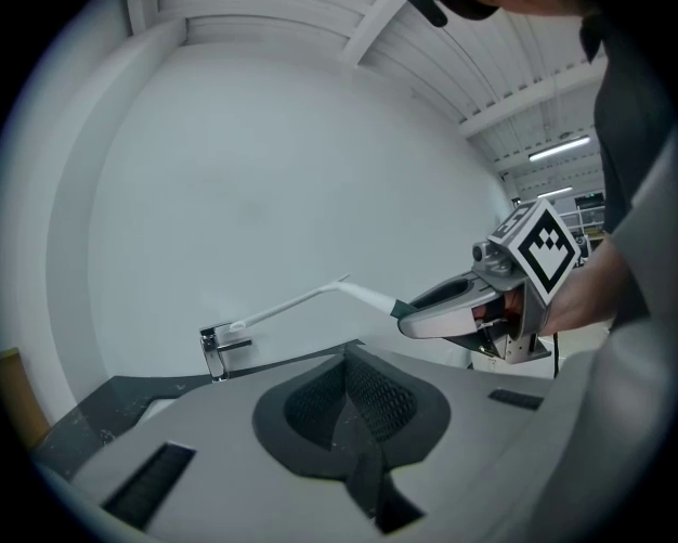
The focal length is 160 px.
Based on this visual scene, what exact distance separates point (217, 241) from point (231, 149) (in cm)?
36.7

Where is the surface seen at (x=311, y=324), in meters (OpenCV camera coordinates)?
(-0.102, 0.196, 0.582)

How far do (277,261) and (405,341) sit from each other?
0.71 metres

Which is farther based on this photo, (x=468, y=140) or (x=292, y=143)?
(x=468, y=140)

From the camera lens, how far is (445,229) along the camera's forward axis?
0.96 meters

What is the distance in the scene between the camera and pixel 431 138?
1.02m

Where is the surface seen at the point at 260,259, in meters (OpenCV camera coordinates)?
(-0.265, -0.040, 0.521)

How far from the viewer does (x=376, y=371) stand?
0.252 feet

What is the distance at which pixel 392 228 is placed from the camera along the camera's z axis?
0.75 m

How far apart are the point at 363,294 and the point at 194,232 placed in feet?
1.89

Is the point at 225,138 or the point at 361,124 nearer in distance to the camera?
the point at 225,138

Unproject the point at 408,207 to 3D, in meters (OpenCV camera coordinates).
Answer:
(0.379, -0.348, 0.812)

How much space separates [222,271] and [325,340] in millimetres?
439

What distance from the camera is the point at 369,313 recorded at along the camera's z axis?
2.243 feet

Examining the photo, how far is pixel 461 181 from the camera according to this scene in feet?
3.84

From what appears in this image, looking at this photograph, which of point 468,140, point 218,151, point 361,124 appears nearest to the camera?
point 218,151

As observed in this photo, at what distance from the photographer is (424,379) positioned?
0.07m

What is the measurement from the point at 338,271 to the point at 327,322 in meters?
0.20

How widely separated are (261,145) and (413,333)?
2.543ft

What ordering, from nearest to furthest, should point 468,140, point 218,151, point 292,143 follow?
point 218,151 < point 292,143 < point 468,140

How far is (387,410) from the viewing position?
6.6 cm

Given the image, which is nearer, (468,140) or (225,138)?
(225,138)

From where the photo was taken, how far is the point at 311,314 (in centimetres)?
58.3
